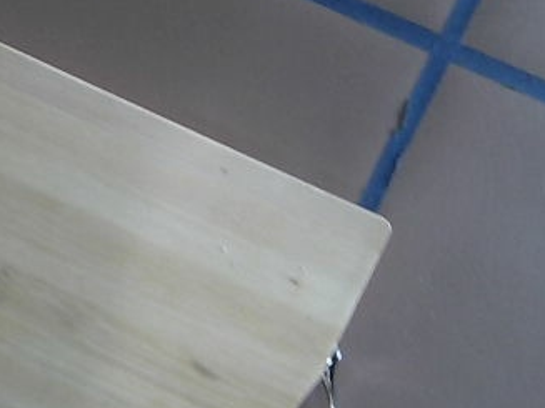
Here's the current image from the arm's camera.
(1) Estimate how far from the lens point (240, 212) is.
Solution: 0.368 m.
(2) What's the z-distance of point (272, 298) from the camera?
Solution: 0.374 m.
(3) How much distance separates the camera from point (355, 184)?
Solution: 0.382 m.
(4) Looking at this photo, what's the depth of point (365, 205)?
Solution: 0.384 m.
(5) How far off is point (272, 298) from point (355, 184)?
Solution: 0.069 m.
